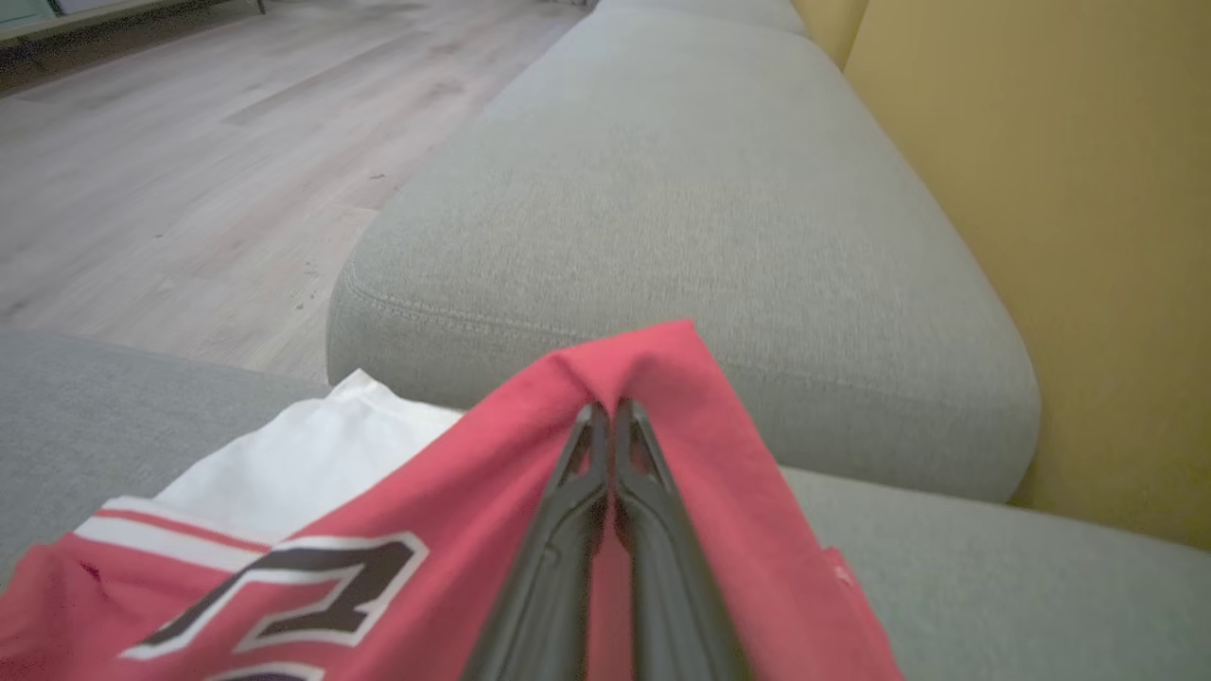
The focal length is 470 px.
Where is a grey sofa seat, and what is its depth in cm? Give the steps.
Position in the image: (678, 183)
Endpoints: (411, 180), (988, 284)
Span in pixels = sqrt((988 - 411)^2 + (284 - 180)^2) = 586 px
Physical span ≈ 50.3 cm
Depth = focal length * physical span / span in pixels = 470 * 50.3 / 586 = 40.3 cm
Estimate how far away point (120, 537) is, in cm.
13.6
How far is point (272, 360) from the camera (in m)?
0.697
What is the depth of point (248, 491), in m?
0.175
